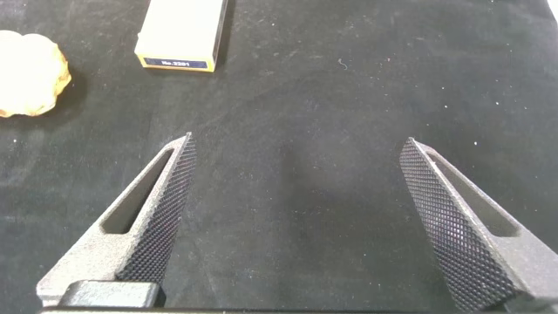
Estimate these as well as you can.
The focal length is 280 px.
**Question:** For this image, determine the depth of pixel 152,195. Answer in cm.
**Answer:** 9.4

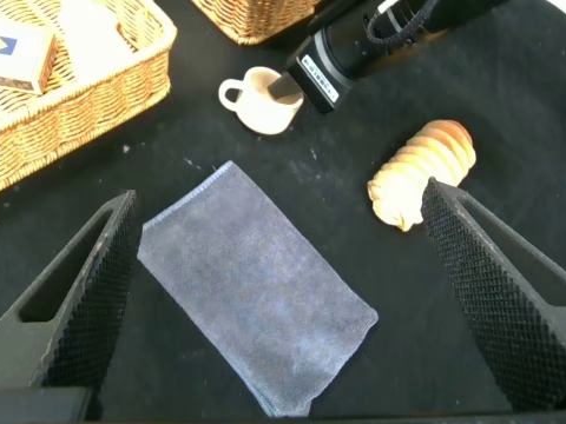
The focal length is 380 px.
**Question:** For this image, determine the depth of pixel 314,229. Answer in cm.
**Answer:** 34.0

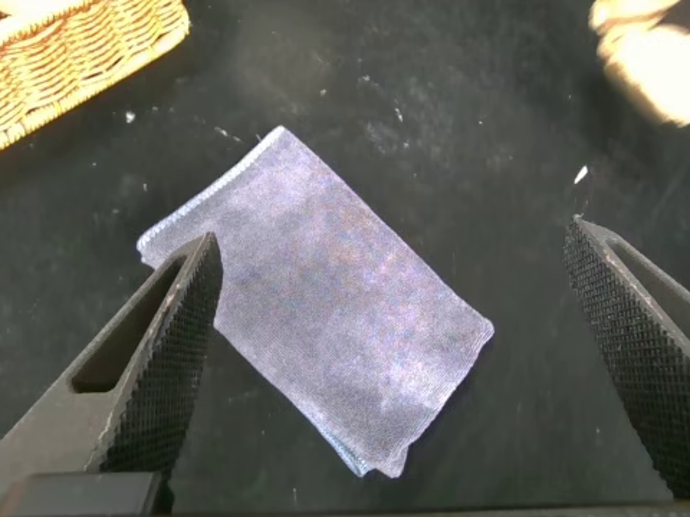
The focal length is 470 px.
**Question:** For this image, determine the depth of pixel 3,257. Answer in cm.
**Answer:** 23.8

